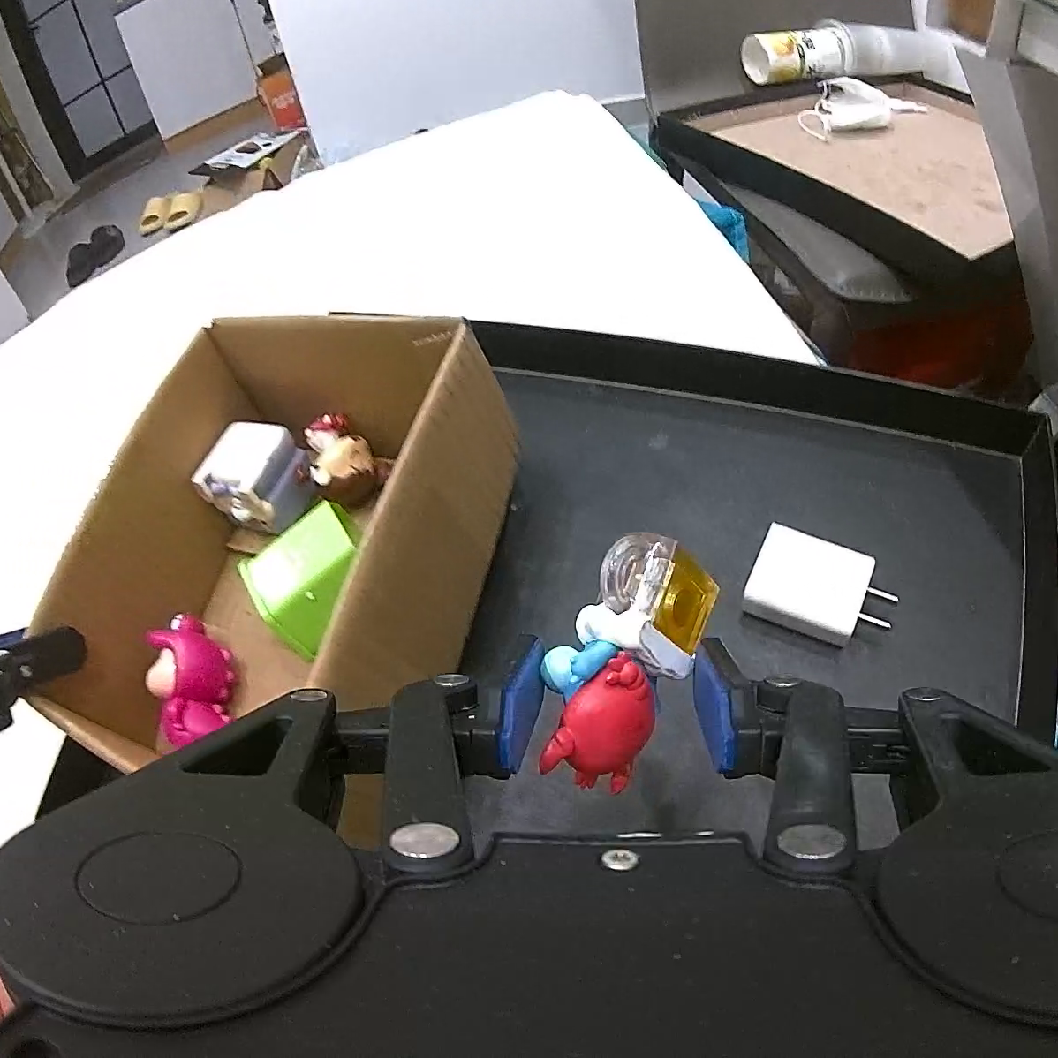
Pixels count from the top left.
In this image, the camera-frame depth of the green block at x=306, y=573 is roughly 24 centimeters.
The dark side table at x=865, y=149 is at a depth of 57 centimeters.
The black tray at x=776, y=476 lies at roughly 31 centimeters from the camera.
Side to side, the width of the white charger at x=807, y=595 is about 4 centimeters.
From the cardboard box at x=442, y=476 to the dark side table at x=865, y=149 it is 57 centimeters.
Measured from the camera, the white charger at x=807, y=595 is 26 centimeters away.
